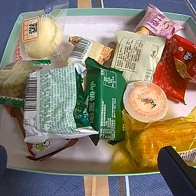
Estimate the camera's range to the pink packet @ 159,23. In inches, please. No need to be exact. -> Measured from the camera, the pink packet @ 159,23 is 9 inches away.
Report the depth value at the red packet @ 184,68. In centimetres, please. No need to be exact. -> Relative to the camera, the red packet @ 184,68 sits at a depth of 20 centimetres.
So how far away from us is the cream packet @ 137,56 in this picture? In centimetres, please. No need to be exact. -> Looking through the camera, the cream packet @ 137,56 is about 20 centimetres away.
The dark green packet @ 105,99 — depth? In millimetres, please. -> From the lens, the dark green packet @ 105,99 is about 166 millimetres away.
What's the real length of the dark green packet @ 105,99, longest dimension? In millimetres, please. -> Measured along its longest side, the dark green packet @ 105,99 is about 68 millimetres.
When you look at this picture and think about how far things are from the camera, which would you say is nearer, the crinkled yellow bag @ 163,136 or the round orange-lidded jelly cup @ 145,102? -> The crinkled yellow bag @ 163,136 and the round orange-lidded jelly cup @ 145,102 differ in depth, and the closer of them is the crinkled yellow bag.
